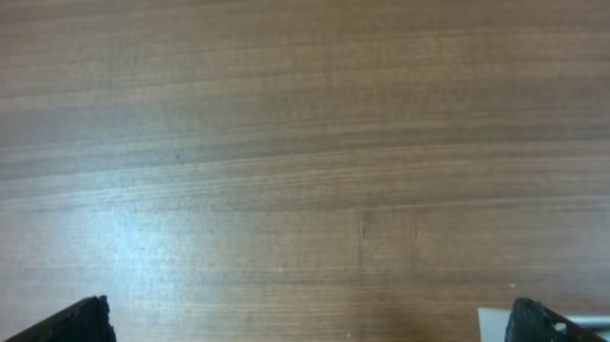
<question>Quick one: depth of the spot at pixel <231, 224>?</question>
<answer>298 millimeters.</answer>
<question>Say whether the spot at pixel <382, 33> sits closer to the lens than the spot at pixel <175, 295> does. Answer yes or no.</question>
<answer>No.</answer>
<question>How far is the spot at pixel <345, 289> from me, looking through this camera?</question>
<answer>280 millimeters.</answer>
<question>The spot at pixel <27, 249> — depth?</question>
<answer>301 millimeters.</answer>
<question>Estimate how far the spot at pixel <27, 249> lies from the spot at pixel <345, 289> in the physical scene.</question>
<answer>232 millimeters.</answer>
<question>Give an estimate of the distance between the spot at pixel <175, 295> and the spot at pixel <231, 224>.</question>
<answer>62 millimeters.</answer>
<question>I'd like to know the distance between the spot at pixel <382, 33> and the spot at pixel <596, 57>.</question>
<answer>169 millimeters.</answer>
